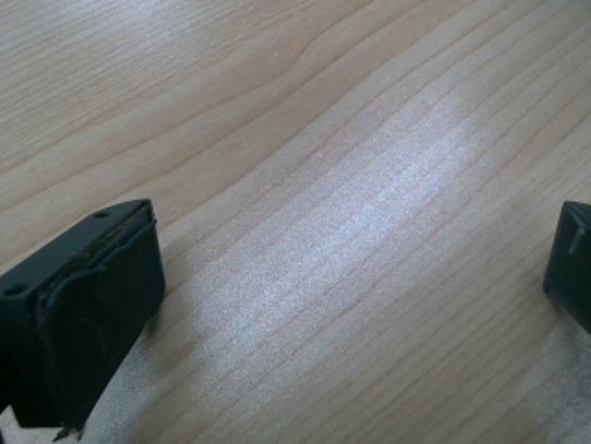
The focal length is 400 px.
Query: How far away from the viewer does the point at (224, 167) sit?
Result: 4.4in
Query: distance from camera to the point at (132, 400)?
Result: 3.6in
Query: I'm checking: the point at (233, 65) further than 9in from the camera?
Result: Nope
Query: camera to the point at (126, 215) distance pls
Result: 3.1in
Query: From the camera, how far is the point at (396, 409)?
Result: 3.4in
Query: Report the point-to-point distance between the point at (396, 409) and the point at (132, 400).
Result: 2.3in
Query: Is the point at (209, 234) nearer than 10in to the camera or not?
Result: Yep
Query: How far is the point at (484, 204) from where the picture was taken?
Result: 4.1in
